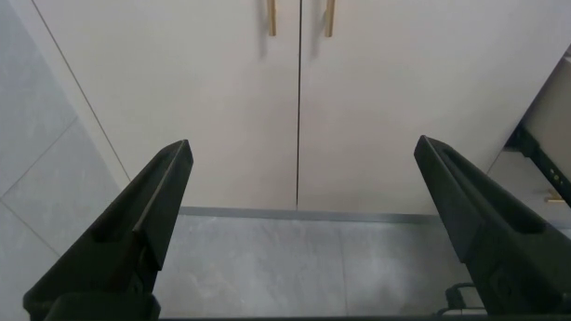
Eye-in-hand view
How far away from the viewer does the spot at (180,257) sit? Around 33.5 inches.
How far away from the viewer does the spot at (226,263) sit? Around 32.8 inches.
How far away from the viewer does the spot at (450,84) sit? Around 20.1 inches.
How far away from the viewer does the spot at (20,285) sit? Around 20.2 inches.
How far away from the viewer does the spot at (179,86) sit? Around 21.4 inches.
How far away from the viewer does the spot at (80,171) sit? Around 24.8 inches.
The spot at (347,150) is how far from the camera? Close to 24.8 inches.
